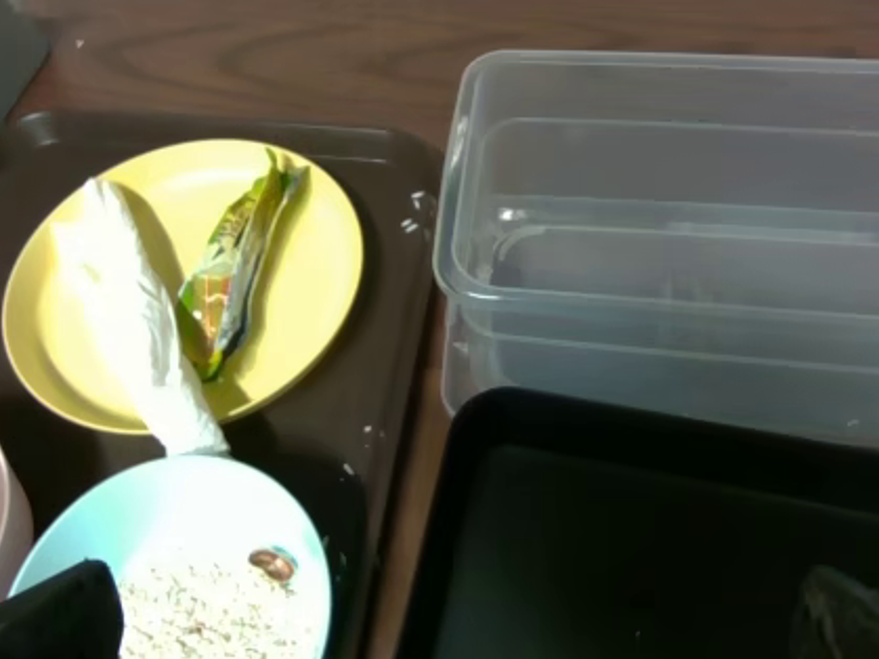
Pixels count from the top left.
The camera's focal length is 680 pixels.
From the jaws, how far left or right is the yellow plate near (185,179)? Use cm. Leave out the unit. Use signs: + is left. +15.4
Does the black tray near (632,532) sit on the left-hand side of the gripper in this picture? No
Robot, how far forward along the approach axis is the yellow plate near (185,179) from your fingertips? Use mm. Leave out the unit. 331
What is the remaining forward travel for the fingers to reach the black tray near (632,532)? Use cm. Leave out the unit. 16.6
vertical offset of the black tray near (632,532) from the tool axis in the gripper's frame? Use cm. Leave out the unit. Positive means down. +11.1
